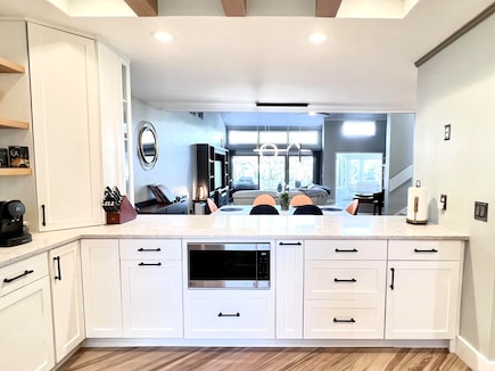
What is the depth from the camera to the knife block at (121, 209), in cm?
245.5
